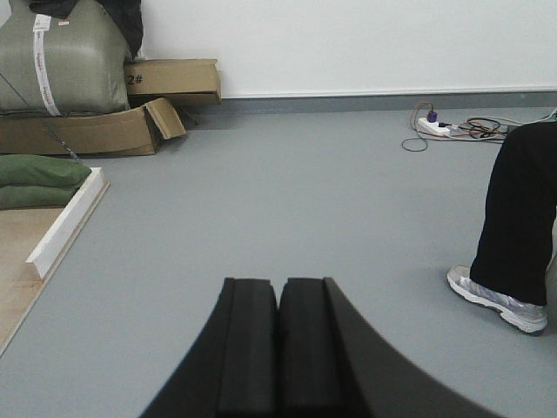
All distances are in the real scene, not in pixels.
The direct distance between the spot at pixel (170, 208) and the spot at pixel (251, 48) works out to 1.2 metres.
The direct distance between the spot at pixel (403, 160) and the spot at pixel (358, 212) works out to 0.5 metres.
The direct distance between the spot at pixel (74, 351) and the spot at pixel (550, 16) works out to 2.8 metres.
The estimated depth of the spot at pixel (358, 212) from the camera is 1.8 metres.
